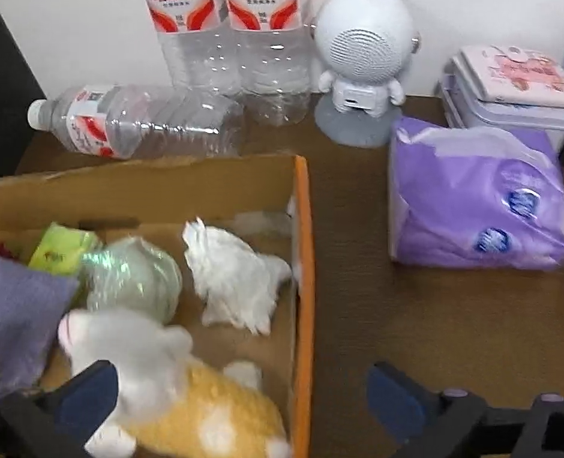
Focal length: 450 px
The Euclidean distance from pixel (15, 402) to the brown table at (423, 310) measures 27 centimeters.
The camera sees the brown table at (423, 310) at a depth of 30 centimeters.
The depth of pixel (18, 380) exceeds that of pixel (15, 402) by 18 centimeters.
The camera sees pixel (108, 389) at a depth of 12 centimeters.
In the depth comparison of pixel (168, 242) and pixel (291, 104), the closer one is pixel (168, 242).
